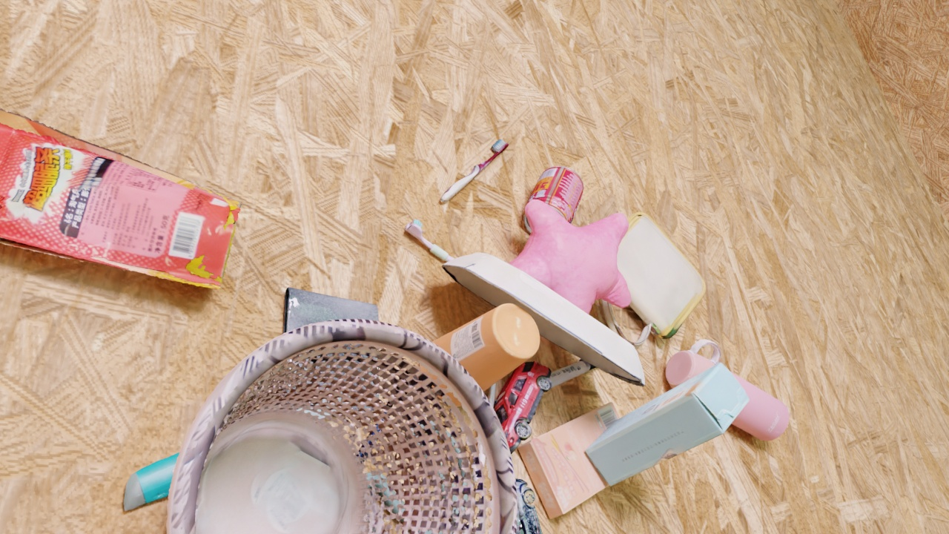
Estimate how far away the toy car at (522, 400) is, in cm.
74.1
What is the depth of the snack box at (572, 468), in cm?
78.4
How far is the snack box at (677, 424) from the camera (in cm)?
73.2
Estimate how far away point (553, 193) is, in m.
0.907
